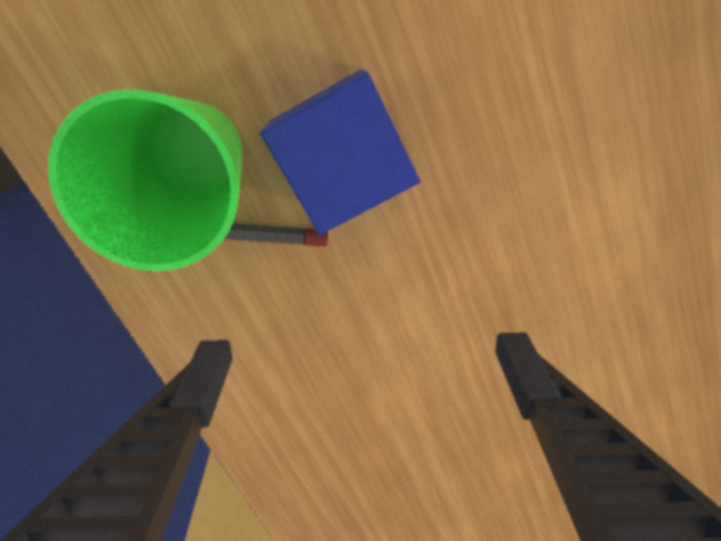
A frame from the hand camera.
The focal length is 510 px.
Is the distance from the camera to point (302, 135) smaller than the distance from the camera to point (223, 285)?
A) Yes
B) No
A
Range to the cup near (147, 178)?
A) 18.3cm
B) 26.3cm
B
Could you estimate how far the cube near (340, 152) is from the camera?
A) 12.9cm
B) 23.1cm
B
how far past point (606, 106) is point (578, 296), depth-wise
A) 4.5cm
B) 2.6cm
A
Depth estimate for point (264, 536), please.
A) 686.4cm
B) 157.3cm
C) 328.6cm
B
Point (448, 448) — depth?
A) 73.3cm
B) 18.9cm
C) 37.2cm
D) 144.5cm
C
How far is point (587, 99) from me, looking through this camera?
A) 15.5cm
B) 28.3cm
B
